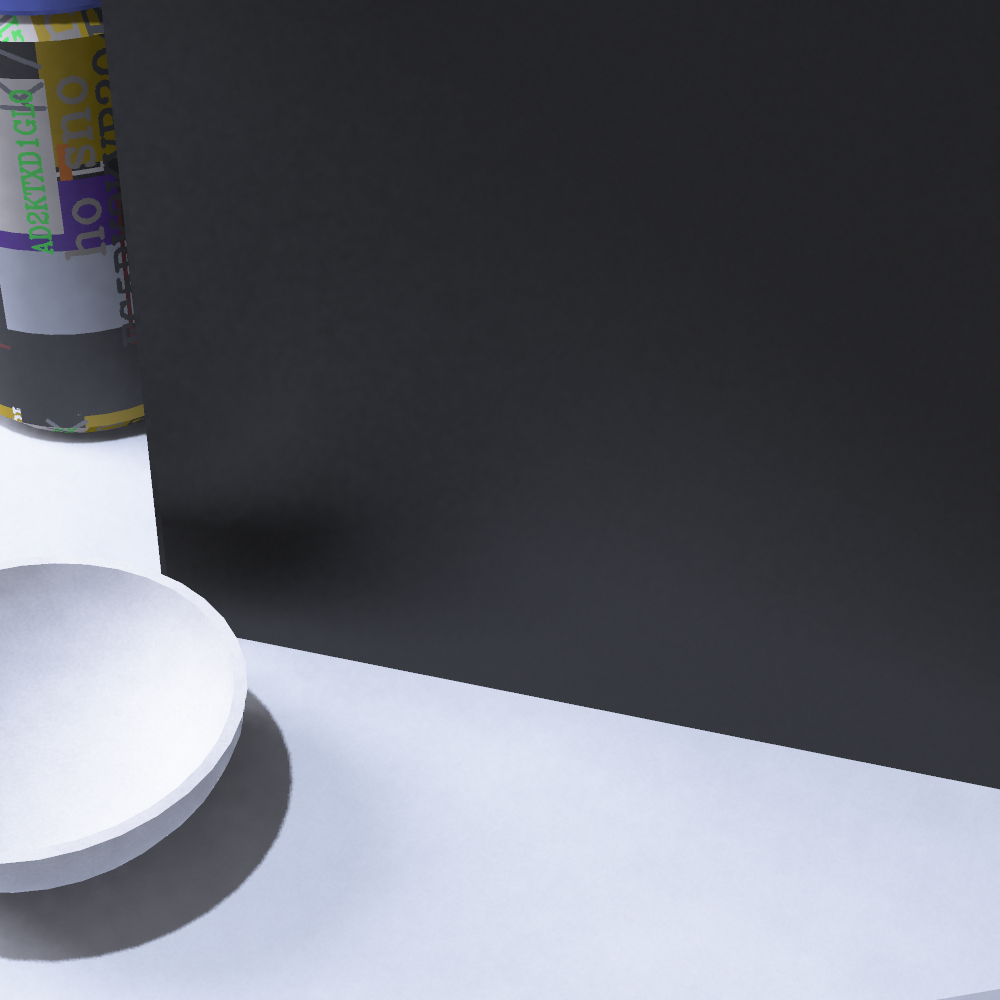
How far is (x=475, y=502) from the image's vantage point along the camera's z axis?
395mm

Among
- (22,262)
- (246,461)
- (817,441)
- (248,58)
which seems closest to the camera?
(248,58)

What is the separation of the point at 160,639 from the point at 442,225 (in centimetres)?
13.3

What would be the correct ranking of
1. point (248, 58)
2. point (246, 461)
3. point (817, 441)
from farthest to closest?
point (246, 461) > point (817, 441) > point (248, 58)

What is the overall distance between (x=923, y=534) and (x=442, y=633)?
123 millimetres

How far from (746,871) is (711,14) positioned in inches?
7.59

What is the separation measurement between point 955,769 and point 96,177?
0.274m

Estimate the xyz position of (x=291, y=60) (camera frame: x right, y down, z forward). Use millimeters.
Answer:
(-42, -89, 338)

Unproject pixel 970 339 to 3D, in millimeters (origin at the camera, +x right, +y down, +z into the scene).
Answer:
(96, -33, 340)

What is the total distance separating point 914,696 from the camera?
399mm

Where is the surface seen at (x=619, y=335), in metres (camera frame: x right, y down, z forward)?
(0.026, -0.035, 0.358)

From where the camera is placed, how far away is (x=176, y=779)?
392mm

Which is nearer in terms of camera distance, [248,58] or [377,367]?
[248,58]

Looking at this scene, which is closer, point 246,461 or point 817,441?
point 817,441

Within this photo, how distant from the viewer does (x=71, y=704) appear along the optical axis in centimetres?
41.4

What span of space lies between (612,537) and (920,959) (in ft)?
0.382

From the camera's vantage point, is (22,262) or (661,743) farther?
(22,262)

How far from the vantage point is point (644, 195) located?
33.7 centimetres

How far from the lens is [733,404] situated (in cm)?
36.2

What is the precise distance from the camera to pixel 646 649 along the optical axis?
41.0cm

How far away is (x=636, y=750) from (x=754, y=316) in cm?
12.3

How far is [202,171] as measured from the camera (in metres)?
0.358

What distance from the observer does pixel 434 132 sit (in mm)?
340
